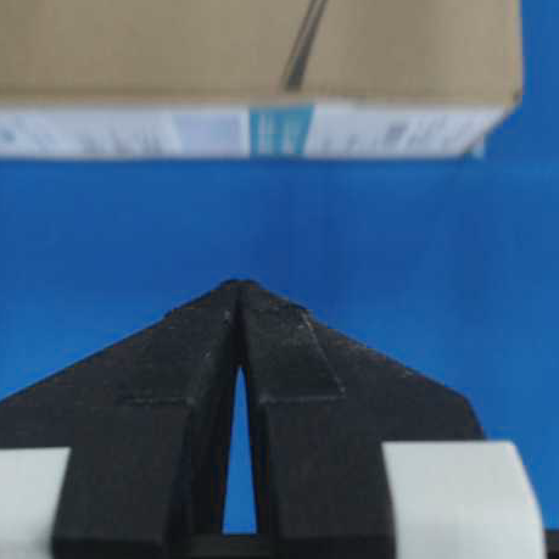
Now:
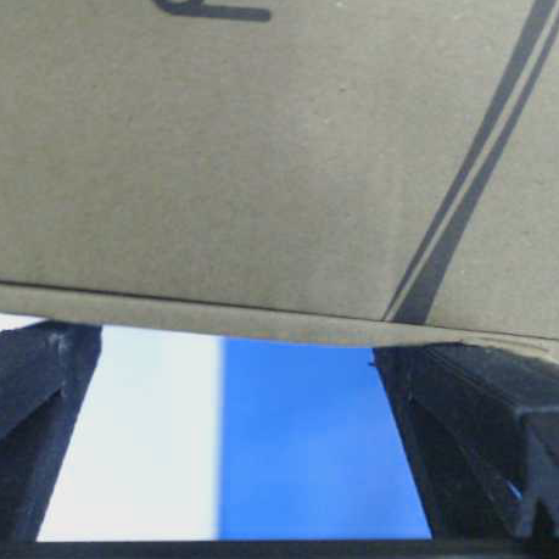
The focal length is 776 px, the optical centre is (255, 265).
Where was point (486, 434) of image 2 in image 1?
on the gripper
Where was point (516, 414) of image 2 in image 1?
on the gripper
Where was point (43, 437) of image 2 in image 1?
on the gripper
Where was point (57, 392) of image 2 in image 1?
on the gripper
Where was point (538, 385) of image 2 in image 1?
on the gripper
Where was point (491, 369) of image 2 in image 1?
on the gripper
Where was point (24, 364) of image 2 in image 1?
on the gripper
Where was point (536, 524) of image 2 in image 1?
on the gripper
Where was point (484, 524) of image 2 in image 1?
on the gripper
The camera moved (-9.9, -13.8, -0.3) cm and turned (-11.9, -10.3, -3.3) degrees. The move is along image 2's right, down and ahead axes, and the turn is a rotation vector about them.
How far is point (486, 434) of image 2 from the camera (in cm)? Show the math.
Match in image 1: it moves with the camera, so can't triangulate
Depth by eye ≈ 10.3 cm
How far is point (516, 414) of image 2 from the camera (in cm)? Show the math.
Match in image 1: it moves with the camera, so can't triangulate
Depth by eye ≈ 9.5 cm
